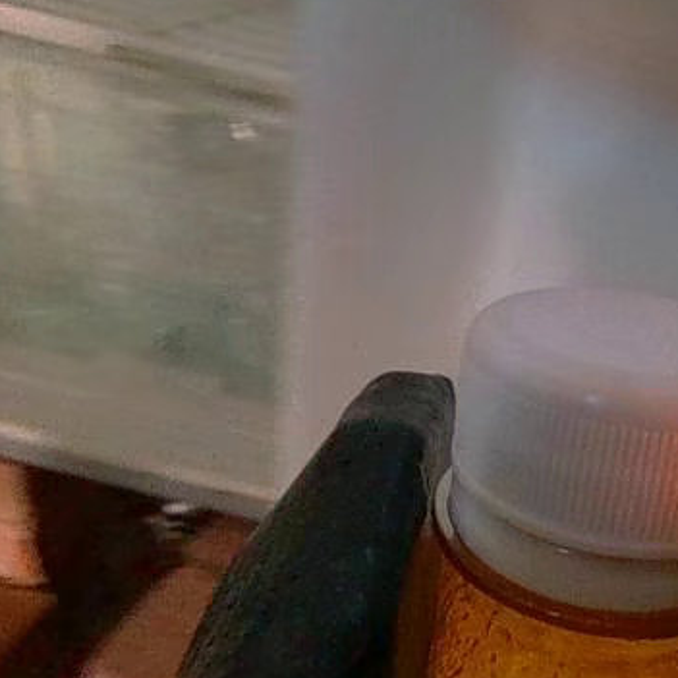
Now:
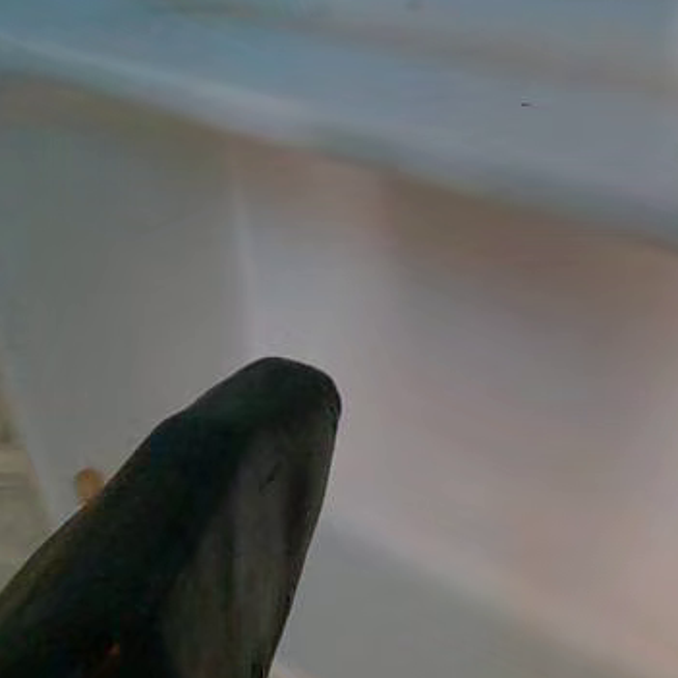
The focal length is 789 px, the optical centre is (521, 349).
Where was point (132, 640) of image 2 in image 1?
on the gripper
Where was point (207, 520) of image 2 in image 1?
on the gripper
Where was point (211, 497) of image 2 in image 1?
on the gripper
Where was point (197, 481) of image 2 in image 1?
on the gripper
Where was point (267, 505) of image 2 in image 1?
on the gripper
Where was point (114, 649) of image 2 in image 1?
on the gripper
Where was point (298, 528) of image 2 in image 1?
on the gripper
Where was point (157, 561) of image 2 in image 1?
on the gripper
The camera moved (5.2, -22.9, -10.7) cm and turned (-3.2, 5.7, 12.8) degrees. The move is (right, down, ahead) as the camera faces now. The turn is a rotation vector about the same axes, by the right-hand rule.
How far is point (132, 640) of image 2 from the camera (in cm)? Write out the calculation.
Same point in image 1: it moves with the camera, so can't triangulate
Estimated depth ~ 5.6 cm
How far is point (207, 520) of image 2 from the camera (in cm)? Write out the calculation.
Same point in image 1: it moves with the camera, so can't triangulate
Estimated depth ~ 6.5 cm
